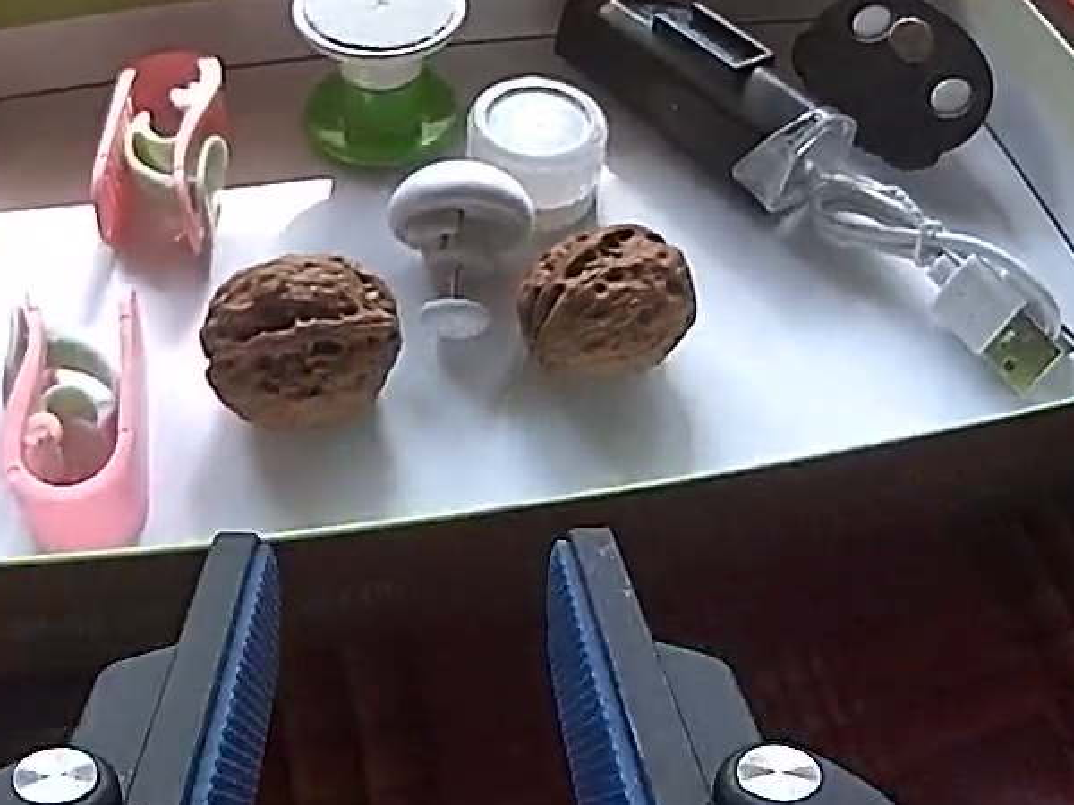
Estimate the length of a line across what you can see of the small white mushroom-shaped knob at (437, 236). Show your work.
Physical size: about 2.1 cm
Edges: (389, 214), (496, 264)
Apparent size = sqrt((496 - 389)^2 + (264 - 214)^2) = 118 px
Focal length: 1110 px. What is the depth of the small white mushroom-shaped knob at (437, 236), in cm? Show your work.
Distance = focal length * physical size / apparent size = 1110 * 2.1 / 118 = 19.8 cm
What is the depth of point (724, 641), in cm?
15.8
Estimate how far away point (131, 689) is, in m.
0.09
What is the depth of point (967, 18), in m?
0.24
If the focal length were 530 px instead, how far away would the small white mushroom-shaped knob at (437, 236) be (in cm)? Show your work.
Distance = focal length * physical size / apparent size = 530 * 2.1 / 118 = 9.4 cm
